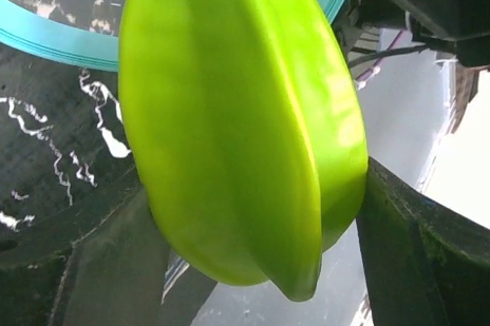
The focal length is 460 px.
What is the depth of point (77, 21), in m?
0.232
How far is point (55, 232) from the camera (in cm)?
7.9
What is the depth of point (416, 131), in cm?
78.4
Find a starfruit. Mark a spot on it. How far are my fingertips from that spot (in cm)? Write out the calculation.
Where the fingertips would meet: pixel (264, 158), depth ≈ 14.9 cm
Starfruit: pixel (241, 110), depth ≈ 9.5 cm
Forward = object depth - fingertip depth = 9.5 - 14.9 = -5.4 cm
Right of the fingertips ≈ -0.4 cm
Down from the fingertips ≈ -1.6 cm
Straight-line distance = sqrt(forward^2 + right^2 + down^2) = sqrt((-5.4)^2 + (-0.4)^2 + (-1.6)^2) = 5.6 cm
